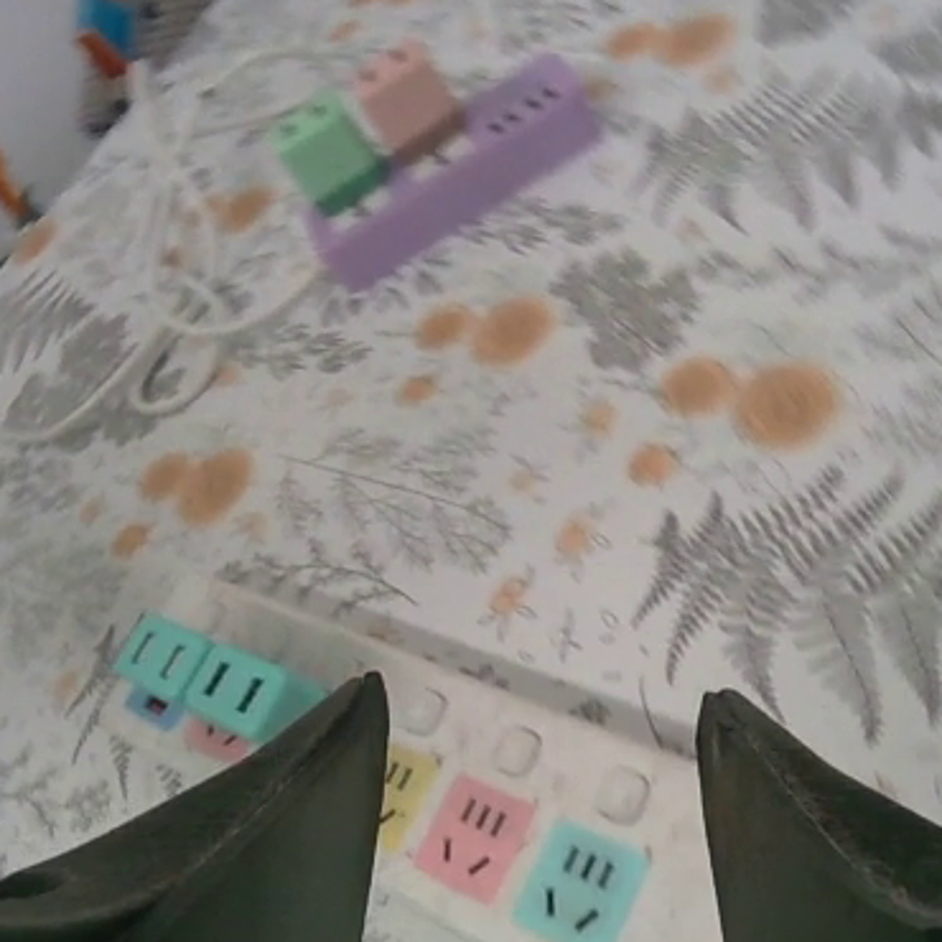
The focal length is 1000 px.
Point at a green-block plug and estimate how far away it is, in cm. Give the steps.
Pixel: (324, 151)
Endpoints: (295, 179), (362, 130)
Size in pixels = √((362 - 295)² + (179 - 130)²) = 83 px
Actual size ≈ 4.2 cm
Depth = focal length · actual size / size in pixels = 1000 · 4.2 / 83 = 50.6 cm
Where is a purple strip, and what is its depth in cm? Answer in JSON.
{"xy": [485, 164], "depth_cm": 50.6}
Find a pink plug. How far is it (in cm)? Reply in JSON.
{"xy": [408, 95], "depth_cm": 49.0}
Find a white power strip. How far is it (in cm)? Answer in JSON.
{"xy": [612, 793], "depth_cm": 31.0}
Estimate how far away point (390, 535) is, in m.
0.444
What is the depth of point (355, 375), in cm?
50.7
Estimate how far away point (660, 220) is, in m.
0.467
